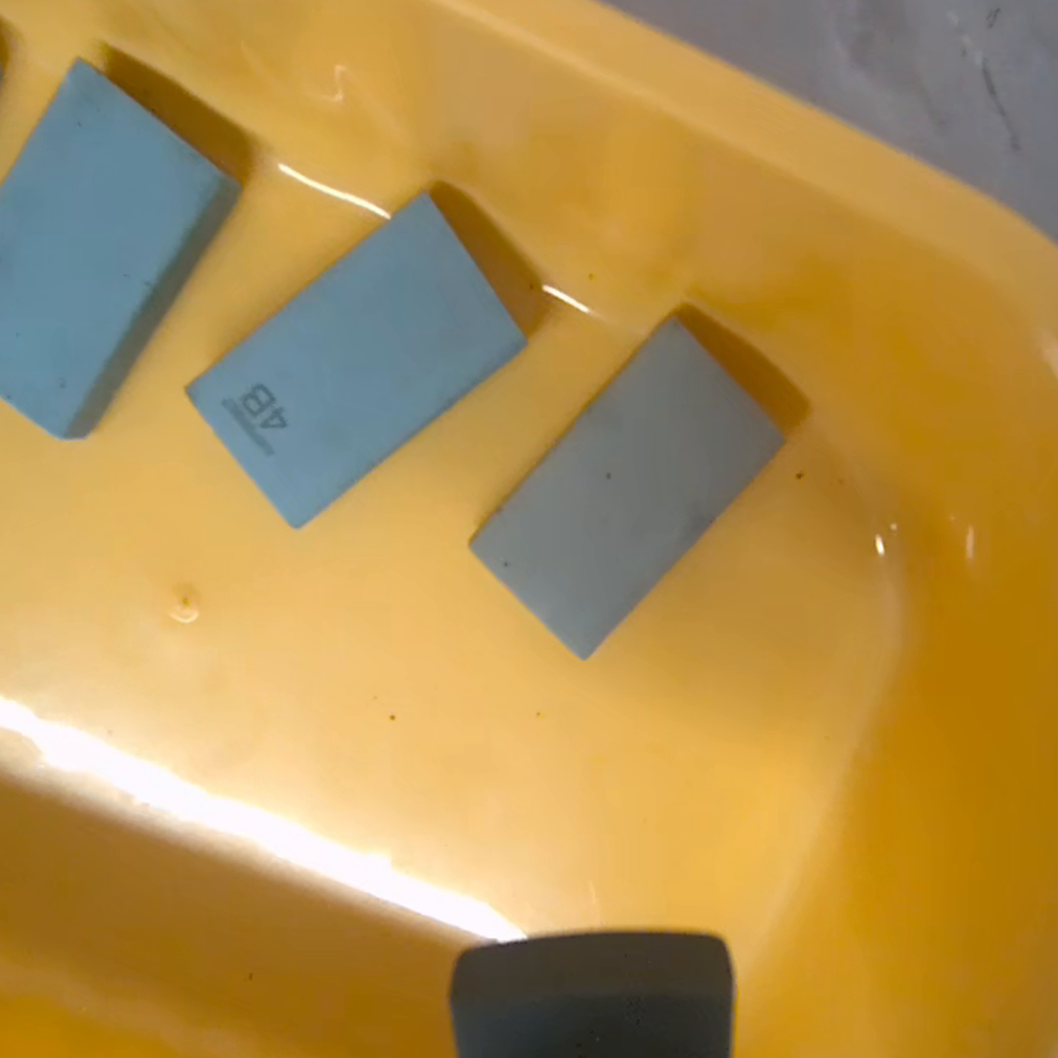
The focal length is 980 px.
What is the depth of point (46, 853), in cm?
16.4
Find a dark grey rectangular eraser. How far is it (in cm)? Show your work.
Pixel: (674, 438)
Endpoints: (524, 603), (730, 376)
Apparent size = √((730 - 524)² + (603 - 376)²) = 307 px
Real size ≈ 4.4 cm
Depth = focal length · real size / apparent size = 980 · 4.4 / 307 = 14.0 cm
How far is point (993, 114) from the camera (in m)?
0.149
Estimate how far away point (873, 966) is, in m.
0.145
